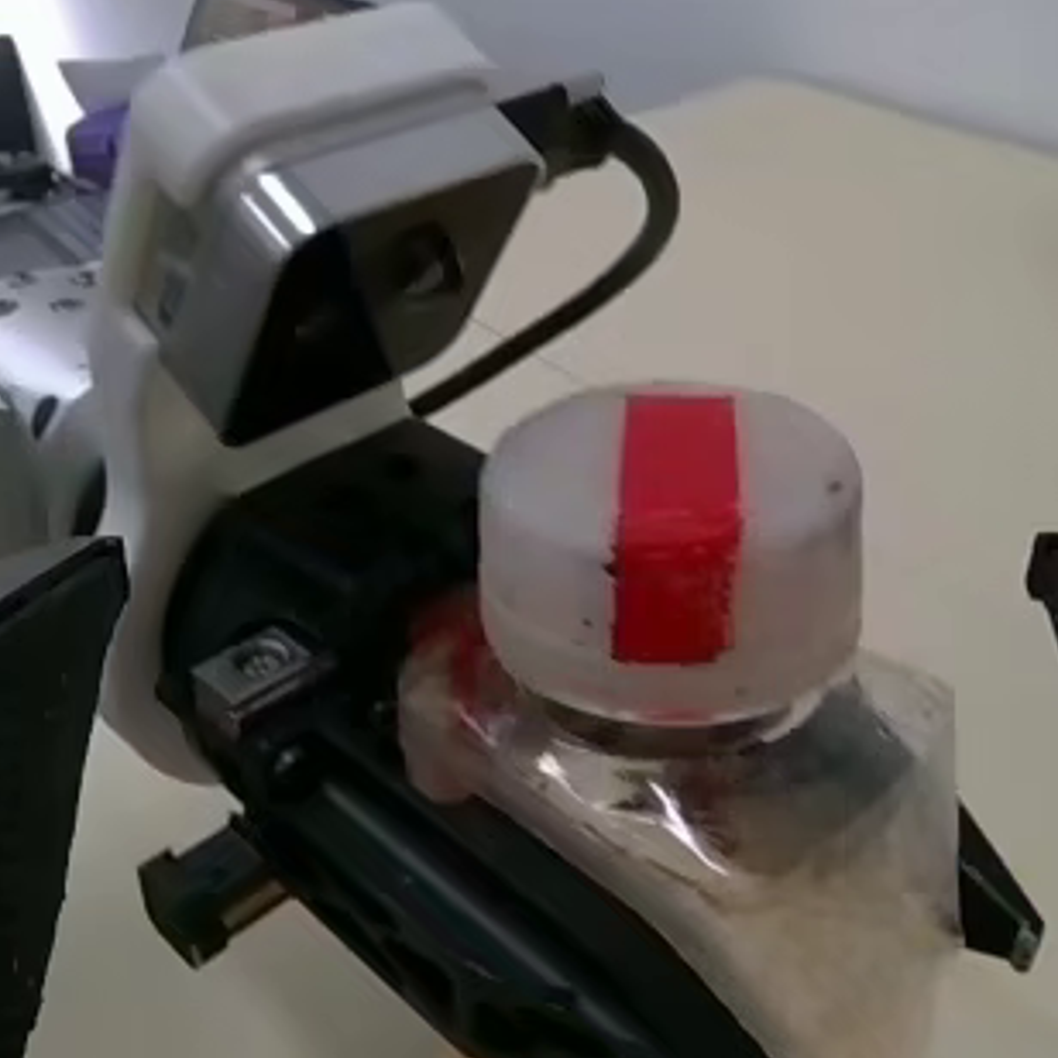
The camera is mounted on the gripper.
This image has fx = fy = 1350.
estimated width of the cap near (671,575) - 3.4 centimetres
the bottle near (647,678) ↔ the cap near (671,575) distance - 1.1 centimetres
the cap near (671,575) depth - 11.5 centimetres
the bottle near (647,678) z distance from camera - 12.0 centimetres
